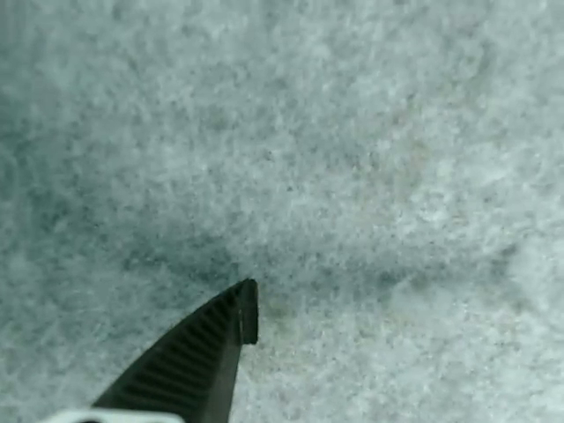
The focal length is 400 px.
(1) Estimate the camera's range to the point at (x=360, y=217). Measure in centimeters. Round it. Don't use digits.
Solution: Twelve centimetres.
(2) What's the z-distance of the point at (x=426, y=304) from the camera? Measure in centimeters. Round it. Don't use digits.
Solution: Thirteen centimetres.
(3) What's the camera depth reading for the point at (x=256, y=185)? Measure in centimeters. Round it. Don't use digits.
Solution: Eleven centimetres.
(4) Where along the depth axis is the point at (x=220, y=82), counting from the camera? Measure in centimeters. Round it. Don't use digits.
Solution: Eleven centimetres.
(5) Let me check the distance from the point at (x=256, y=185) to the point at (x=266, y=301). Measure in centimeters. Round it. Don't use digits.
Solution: Four centimetres.
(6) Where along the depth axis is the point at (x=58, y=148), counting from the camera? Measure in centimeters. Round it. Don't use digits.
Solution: Eleven centimetres.
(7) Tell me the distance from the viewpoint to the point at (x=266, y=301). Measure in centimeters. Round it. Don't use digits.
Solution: Twelve centimetres.
